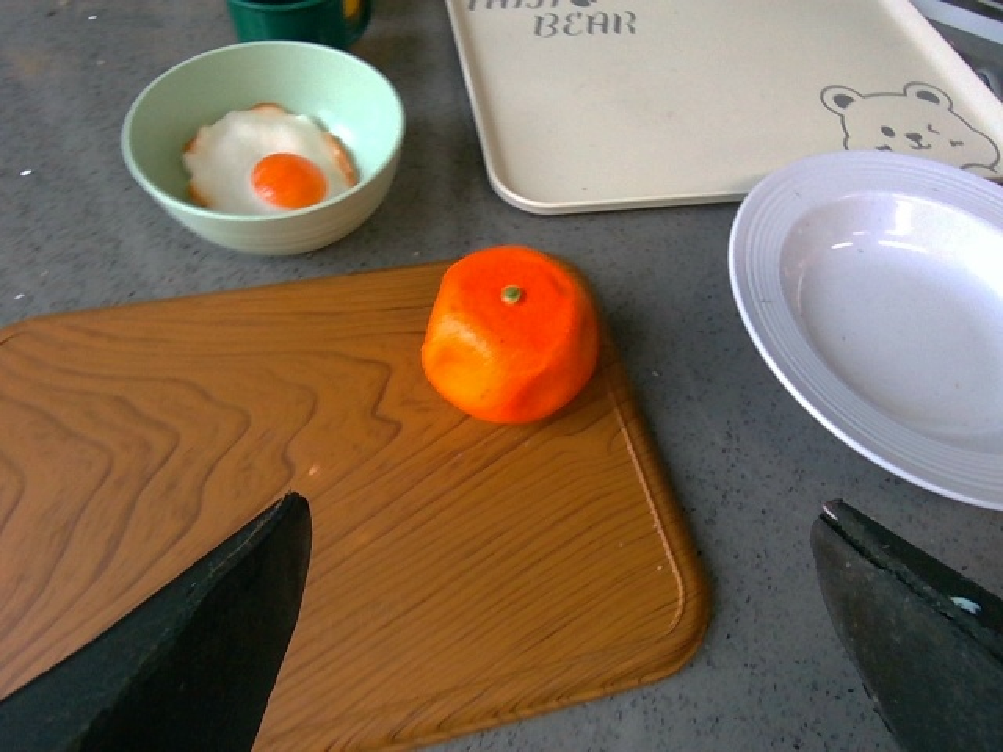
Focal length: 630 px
Does the width of the orange at pixel (513, 336) exceed 0.05m? (Y/N)
Y.
Please compare the orange at pixel (513, 336) and the white ridged plate at pixel (894, 314) and say which is nearer to the camera. Tell me briefly.
It's the orange.
What's the z-distance of the wooden cutting board at pixel (237, 502) from the camera, in m? Tell me briefly.
It's 0.247m away.
